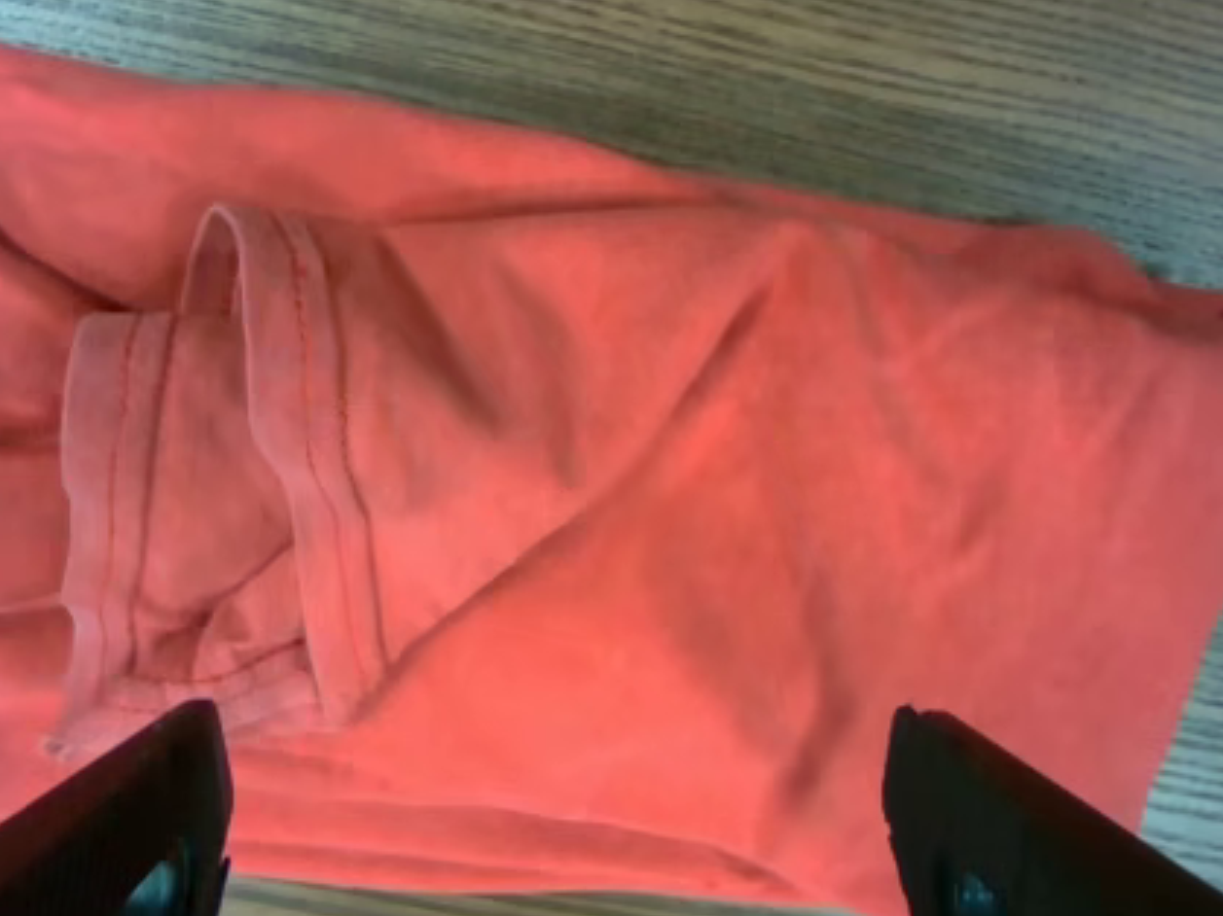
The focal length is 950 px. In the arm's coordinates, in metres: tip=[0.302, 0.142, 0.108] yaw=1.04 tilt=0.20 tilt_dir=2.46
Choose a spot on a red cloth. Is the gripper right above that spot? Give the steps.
Red cloth: pixel (596, 640)
Going straight down, the gripper lands at: (566, 483)
Offset right in the picture ≈ 0.007 m
Offset up in the picture ≈ -0.037 m
Picture right, in the arm's axes = (cos(yaw), sin(yaw)) = (cos(1.04), sin(1.04)) = (0.506, 0.862)
Picture up, in the arm's axes = (-sin(yaw), cos(yaw)) = (-0.862, 0.506)
Move = offset right * picture right + offset up * picture up = 0.007 * (0.506, 0.862) + (-0.037) * (-0.862, 0.506) = (0.035, -0.013) m
Target = tip + move = (0.302, 0.142) + (0.035, -0.013) = (0.337, 0.129) m
Distance to move = sqrt(0.035^2 + (-0.013)^2) = 0.037 m
Lined up (within 0.02 m)? 0.037 >= 0.02, so no
